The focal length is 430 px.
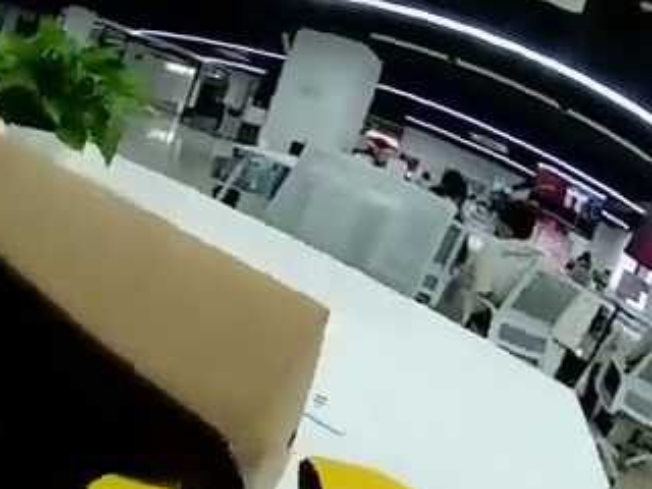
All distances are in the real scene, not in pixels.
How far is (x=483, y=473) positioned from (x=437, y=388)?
17.8cm

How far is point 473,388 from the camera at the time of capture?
2.141ft

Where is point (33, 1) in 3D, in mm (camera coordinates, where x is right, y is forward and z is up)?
(-4125, 4607, 3863)

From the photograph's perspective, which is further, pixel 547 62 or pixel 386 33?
pixel 386 33

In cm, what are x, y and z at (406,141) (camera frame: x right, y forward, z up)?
(110.4, 555.1, 135.1)

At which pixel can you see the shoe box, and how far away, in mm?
[17, 422], 212 mm

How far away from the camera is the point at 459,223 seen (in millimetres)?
2622

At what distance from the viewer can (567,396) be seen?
0.80 metres

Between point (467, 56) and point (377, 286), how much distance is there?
15.185 feet

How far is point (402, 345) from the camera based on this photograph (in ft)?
2.30

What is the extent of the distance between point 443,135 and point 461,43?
1401 millimetres

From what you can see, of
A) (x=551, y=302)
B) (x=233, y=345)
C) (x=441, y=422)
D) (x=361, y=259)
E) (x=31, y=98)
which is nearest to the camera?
(x=233, y=345)

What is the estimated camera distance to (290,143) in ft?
18.70

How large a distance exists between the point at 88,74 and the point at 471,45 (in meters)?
4.63

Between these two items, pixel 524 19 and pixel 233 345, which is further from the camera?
pixel 524 19

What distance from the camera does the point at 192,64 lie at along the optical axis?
5201mm

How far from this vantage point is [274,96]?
5.52 metres

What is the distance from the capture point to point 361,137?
5664 millimetres
